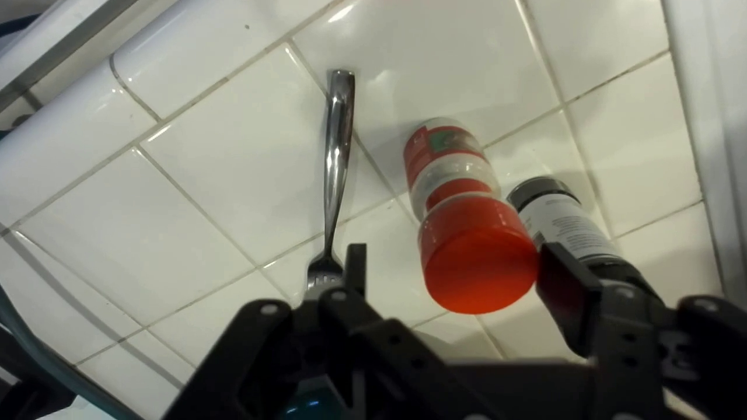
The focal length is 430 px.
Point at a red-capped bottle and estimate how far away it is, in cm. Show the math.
Position in the image: (467, 216)
Edge pixels: (420, 223), (512, 207)
Span in pixels = sqrt((512 - 420)**2 + (223 - 207)**2) = 93 px
True span ~ 3.6 cm
Depth = focal length * true span / span in pixels = 430 * 3.6 / 93 = 16.6 cm
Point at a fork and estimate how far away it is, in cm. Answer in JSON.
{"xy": [339, 151], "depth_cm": 24.5}
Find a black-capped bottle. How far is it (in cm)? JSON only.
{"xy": [564, 224], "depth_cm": 22.5}
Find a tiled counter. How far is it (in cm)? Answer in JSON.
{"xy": [186, 198], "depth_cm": 26.8}
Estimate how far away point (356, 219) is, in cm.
27.9
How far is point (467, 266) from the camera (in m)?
0.154
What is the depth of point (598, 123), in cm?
24.9
